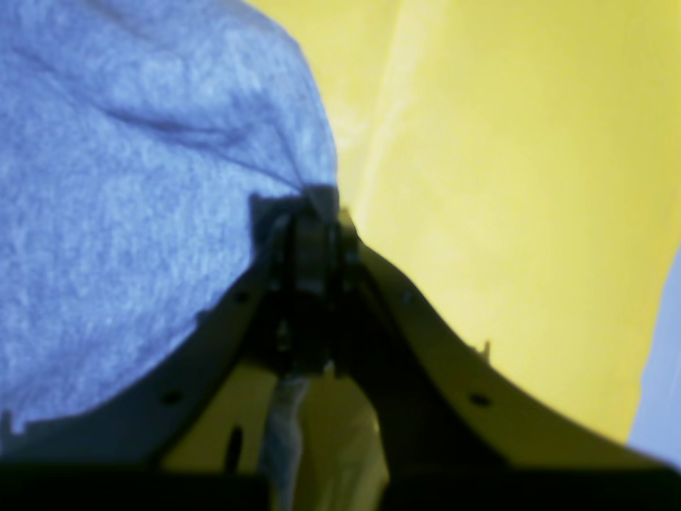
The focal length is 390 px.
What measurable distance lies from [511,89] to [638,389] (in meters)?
0.201

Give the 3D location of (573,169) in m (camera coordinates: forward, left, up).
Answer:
(0.224, -0.130, 0.048)

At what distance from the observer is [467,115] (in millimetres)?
198

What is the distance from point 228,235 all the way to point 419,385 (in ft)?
0.291

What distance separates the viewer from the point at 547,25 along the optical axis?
0.213 meters

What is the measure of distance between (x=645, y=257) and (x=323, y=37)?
0.756 feet

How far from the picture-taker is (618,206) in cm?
23.8

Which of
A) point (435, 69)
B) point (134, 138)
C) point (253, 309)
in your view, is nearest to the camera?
point (253, 309)

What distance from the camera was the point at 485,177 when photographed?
8.03 inches

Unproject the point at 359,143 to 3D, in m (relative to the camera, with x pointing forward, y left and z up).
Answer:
(0.179, -0.008, 0.051)

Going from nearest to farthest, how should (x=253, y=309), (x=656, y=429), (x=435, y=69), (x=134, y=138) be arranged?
(x=253, y=309), (x=134, y=138), (x=435, y=69), (x=656, y=429)

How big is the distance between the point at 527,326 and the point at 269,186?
16.4 cm

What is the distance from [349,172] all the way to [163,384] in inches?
5.31

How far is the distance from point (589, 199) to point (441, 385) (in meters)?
0.216

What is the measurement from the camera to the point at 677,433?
0.881 feet

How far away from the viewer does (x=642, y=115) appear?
0.242 m

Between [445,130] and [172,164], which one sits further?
[445,130]

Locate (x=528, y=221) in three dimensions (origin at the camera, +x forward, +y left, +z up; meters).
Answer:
(0.215, -0.101, 0.019)

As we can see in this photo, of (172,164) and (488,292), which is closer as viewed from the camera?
(172,164)

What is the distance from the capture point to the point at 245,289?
0.088 meters

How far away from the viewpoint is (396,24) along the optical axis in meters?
0.182

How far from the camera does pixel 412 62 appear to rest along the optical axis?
0.611 ft
